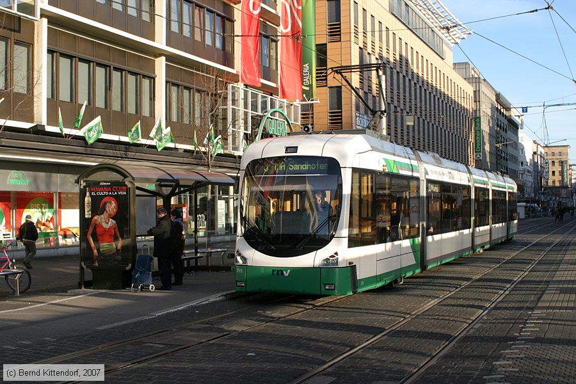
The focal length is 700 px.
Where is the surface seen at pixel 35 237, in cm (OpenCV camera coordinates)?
(-736, 132, 2055)

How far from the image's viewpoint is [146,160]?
2928cm

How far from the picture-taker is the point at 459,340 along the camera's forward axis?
9312 millimetres

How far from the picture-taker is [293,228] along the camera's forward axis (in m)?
12.4

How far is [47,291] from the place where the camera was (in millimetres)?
15797

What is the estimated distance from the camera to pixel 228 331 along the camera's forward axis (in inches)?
396

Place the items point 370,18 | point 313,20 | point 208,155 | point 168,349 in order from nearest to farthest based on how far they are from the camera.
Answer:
point 168,349 → point 208,155 → point 313,20 → point 370,18

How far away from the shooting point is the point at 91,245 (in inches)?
586

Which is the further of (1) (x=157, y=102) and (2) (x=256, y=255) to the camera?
(1) (x=157, y=102)

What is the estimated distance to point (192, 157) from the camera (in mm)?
32750

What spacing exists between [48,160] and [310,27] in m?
22.5

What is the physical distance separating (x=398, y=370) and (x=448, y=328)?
289 centimetres

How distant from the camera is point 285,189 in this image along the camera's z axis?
12.6 metres

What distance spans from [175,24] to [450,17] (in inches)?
1625

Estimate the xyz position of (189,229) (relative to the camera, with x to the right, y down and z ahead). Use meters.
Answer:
(-4.92, 1.86, 35.06)

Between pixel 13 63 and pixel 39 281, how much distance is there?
921 centimetres

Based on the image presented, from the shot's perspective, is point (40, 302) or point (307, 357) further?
point (40, 302)

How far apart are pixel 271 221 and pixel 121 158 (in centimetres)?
1663

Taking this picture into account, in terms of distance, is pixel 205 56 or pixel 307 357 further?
pixel 205 56

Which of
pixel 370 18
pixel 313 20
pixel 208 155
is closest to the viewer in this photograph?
pixel 208 155

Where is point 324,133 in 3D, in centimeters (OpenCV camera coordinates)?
(74, -119, 1433)

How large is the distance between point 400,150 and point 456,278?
12.2 ft

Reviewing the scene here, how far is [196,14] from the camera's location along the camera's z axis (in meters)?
33.4
